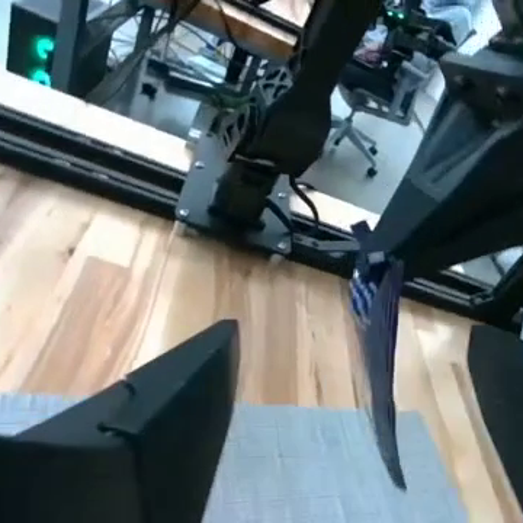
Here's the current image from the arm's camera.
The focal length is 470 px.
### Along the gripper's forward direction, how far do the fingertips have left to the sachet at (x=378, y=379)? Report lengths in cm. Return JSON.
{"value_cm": 2.4}

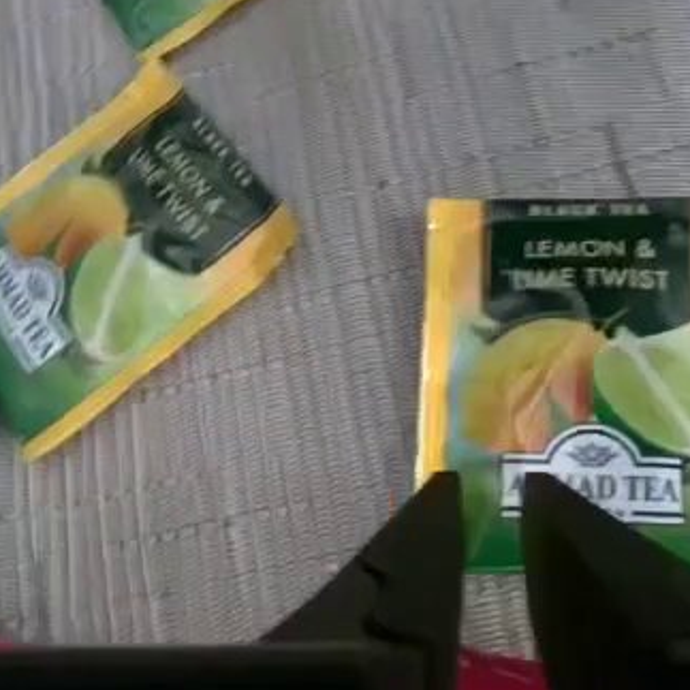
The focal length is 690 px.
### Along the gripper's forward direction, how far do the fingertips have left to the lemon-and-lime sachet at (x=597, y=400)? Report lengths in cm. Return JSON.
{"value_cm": 2.0}

